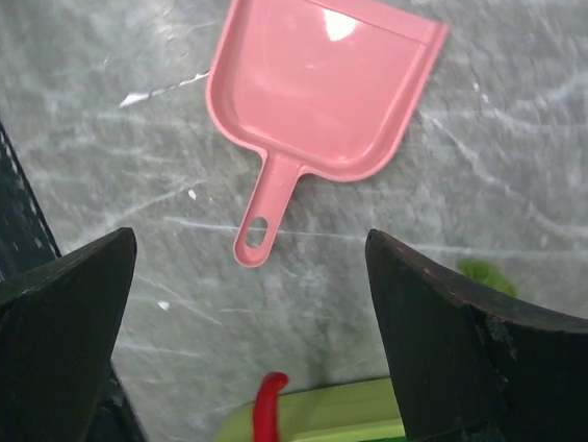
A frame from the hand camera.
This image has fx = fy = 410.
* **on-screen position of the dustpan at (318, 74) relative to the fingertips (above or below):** above
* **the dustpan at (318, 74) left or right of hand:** right
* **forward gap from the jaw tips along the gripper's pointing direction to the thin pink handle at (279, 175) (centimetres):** 11.2
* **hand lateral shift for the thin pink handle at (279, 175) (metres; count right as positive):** 0.016
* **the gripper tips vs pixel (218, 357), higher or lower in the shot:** higher
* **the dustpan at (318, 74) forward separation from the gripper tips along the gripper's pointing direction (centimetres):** 17.5
